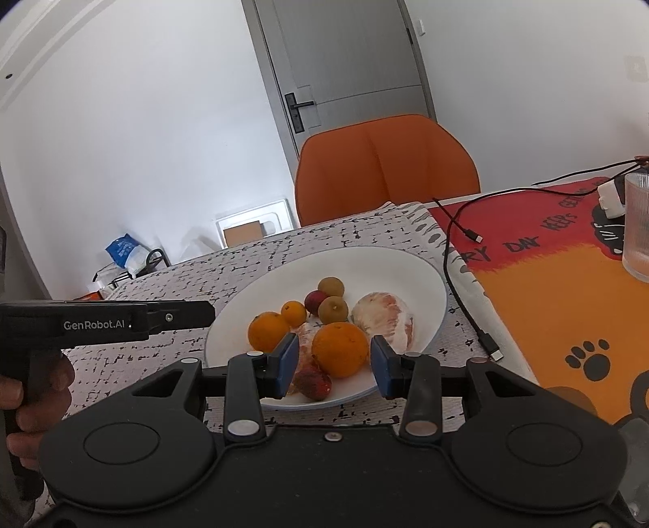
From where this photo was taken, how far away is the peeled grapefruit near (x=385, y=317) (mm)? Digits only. 213
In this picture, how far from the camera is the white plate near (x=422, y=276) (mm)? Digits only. 238
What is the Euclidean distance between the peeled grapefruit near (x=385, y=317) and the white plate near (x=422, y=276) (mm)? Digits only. 51
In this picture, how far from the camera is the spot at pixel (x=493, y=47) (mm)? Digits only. 677
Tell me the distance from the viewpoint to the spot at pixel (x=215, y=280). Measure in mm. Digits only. 407
